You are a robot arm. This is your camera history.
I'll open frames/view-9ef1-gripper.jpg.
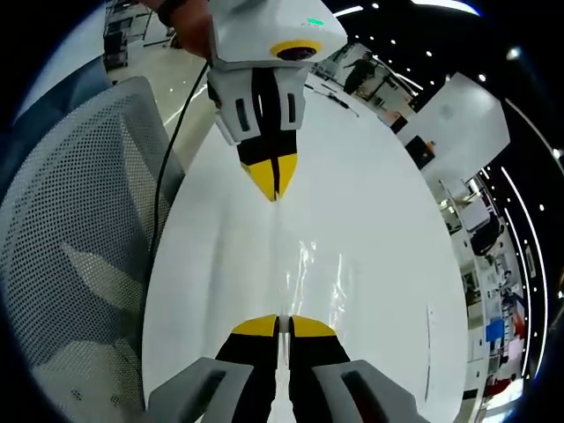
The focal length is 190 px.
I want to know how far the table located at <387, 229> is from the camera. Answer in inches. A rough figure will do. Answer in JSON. {"answer_in": 16}
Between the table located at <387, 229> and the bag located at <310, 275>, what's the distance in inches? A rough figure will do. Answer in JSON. {"answer_in": 11}
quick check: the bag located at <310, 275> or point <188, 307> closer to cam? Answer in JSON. {"answer": "point <188, 307>"}
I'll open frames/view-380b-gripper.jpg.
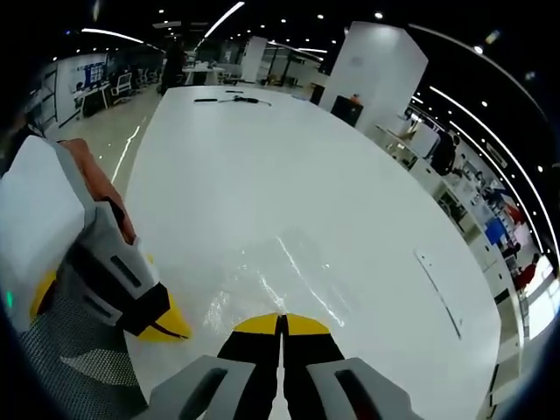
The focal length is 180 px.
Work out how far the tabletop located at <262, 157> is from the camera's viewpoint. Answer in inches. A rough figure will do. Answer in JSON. {"answer_in": 18}
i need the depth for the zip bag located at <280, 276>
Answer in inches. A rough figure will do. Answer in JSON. {"answer_in": 10}
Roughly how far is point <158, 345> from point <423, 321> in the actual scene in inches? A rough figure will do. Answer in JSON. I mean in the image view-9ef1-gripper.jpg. {"answer_in": 21}
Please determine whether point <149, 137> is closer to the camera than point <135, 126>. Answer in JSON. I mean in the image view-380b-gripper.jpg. {"answer": true}
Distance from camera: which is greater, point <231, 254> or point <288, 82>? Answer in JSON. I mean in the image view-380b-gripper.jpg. {"answer": "point <288, 82>"}
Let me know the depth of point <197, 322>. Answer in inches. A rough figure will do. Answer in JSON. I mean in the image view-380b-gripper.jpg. {"answer_in": 7}
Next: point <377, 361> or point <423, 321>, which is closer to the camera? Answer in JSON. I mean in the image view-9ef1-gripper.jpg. {"answer": "point <377, 361>"}
